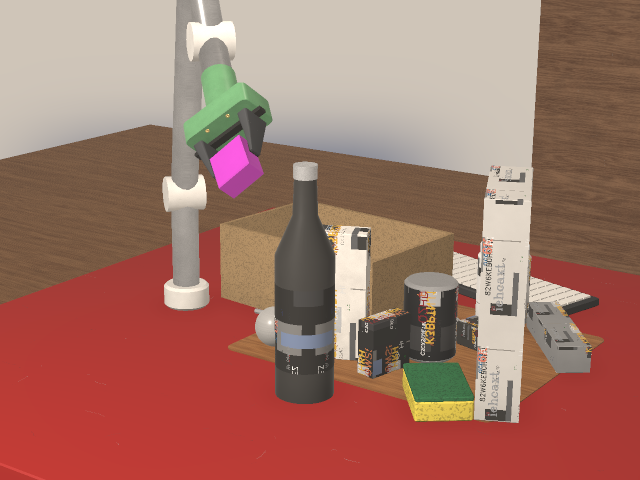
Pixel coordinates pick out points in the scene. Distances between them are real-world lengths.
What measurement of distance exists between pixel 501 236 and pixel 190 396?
0.450 metres

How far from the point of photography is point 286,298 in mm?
1524

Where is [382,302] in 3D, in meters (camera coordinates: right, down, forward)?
(0.089, 0.089, 1.760)

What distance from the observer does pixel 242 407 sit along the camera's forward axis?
1.545 m

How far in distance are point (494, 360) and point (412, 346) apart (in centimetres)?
21.6

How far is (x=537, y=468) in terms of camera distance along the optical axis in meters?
1.392

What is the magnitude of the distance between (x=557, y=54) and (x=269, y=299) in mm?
2912

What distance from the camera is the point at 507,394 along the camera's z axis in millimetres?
1495

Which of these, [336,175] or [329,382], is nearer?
[329,382]

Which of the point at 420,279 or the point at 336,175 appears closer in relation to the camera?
the point at 420,279

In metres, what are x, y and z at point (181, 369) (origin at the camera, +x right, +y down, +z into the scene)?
(-0.187, 0.174, 1.662)

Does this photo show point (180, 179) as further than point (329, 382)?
Yes

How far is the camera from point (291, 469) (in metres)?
1.385

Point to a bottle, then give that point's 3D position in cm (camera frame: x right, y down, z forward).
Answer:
(304, 299), at (-1.9, 7.3, 151.6)

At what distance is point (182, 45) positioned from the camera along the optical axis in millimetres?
1718

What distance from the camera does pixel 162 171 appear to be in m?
6.745

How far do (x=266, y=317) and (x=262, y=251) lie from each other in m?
0.171

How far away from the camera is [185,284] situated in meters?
1.885
